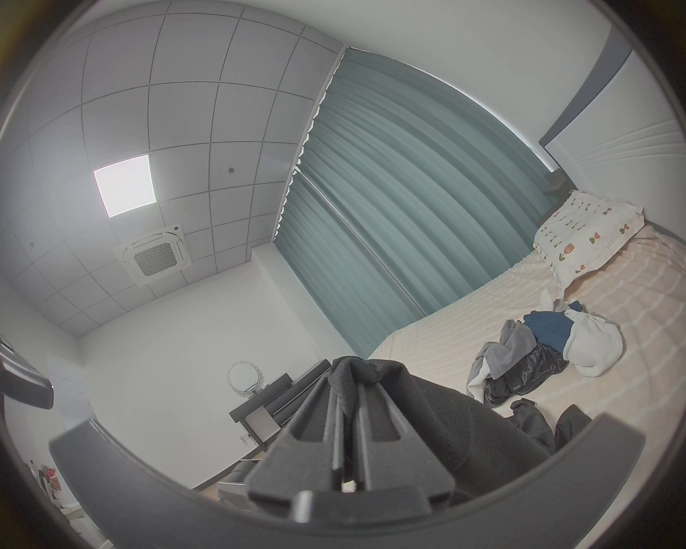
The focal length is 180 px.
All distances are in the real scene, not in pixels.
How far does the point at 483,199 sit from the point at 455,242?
435 millimetres

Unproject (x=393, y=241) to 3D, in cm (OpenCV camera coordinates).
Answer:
(52.4, -34.7, 186.0)

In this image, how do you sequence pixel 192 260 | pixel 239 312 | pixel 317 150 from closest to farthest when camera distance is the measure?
pixel 317 150 → pixel 192 260 → pixel 239 312

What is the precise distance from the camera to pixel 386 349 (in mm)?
1575

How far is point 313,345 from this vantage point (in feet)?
9.663

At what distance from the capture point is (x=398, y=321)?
7.207 ft

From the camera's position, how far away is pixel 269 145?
1852 mm

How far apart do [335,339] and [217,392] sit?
2078mm

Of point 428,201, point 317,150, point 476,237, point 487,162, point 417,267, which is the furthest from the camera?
point 317,150

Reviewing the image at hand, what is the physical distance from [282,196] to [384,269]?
198.3 centimetres

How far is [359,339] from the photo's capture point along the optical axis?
285.0cm

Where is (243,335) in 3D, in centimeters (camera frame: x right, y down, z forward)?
(-164.7, 100.3, 278.6)

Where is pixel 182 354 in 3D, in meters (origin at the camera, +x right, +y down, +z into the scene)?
(-2.507, 1.241, 2.192)

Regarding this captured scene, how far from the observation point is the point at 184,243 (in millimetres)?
2068

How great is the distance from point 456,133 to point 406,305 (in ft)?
5.740

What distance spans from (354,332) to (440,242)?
1.916 metres

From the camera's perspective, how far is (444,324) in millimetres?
1134

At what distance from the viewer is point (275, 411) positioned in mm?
2117

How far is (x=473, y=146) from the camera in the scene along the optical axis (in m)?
1.055

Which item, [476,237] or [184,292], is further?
[184,292]

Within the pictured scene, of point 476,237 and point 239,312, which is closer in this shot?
point 476,237

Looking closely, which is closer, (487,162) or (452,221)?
(487,162)

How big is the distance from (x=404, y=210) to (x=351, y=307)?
157.7cm
